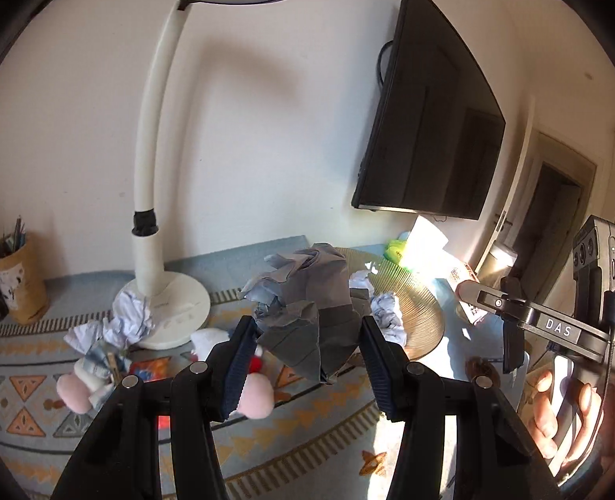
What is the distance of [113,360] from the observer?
18.1 cm

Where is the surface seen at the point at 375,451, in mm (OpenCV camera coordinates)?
(80, 230, 200)

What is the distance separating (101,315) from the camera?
257mm

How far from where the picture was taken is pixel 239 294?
15.61 inches

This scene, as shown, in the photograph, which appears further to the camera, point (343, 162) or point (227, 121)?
point (343, 162)

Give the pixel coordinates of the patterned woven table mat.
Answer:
[40,374]

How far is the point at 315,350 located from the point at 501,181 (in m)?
2.06

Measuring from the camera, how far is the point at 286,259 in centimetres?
10.7

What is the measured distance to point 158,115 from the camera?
0.709 feet

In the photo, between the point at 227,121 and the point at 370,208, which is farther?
the point at 370,208

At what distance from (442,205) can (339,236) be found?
1.161 ft

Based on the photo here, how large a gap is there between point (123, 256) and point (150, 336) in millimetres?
171

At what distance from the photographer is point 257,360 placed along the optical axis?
27.9 cm

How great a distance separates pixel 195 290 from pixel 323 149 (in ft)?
1.17

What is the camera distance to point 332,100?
1.342ft

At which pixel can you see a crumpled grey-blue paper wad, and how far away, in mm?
[308, 307], 98 mm

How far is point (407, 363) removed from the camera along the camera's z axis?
0.08 meters

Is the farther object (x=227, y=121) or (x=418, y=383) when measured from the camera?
(x=227, y=121)

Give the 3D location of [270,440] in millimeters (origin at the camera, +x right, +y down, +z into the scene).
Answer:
(-39, 201, 196)
